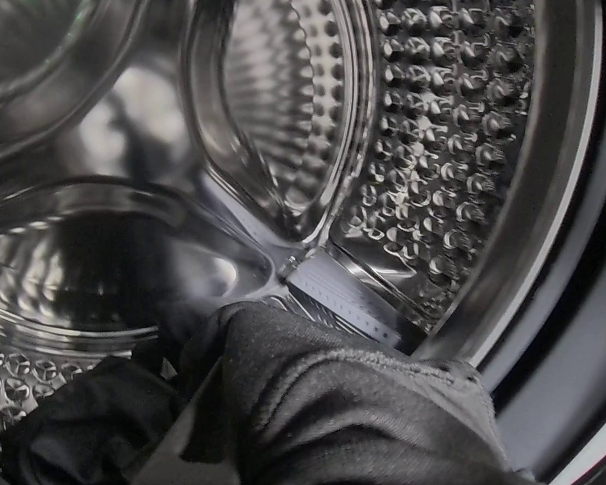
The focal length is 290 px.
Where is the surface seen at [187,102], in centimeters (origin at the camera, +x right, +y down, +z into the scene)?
(-8.2, -10.1, 17.8)

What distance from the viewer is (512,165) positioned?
0.201 m

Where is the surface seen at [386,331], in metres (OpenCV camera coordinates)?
(0.071, 0.075, 0.237)

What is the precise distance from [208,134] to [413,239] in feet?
0.714

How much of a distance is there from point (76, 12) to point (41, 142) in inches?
3.65

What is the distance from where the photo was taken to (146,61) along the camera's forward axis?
14.7cm

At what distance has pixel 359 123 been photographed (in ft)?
1.018

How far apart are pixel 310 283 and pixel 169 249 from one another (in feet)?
0.485

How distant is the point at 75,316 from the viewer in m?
0.242

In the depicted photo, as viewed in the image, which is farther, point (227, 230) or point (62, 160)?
point (227, 230)

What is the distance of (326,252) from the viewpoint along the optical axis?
0.354 m

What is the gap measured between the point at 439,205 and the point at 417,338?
0.121 m

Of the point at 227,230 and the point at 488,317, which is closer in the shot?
the point at 488,317

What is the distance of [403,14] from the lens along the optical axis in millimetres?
209

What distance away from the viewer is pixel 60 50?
0.372ft

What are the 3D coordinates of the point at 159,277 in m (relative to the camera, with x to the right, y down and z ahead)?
(-0.145, 0.039, 0.269)

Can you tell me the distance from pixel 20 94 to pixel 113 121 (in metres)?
0.070

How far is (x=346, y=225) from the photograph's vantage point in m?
0.348

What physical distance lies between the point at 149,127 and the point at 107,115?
32mm

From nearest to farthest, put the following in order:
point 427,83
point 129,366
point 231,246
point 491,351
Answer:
point 491,351 < point 129,366 < point 427,83 < point 231,246

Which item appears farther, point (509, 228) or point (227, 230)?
point (227, 230)

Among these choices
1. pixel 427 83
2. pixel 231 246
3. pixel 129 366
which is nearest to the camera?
pixel 129 366

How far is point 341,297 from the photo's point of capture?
28.1 cm
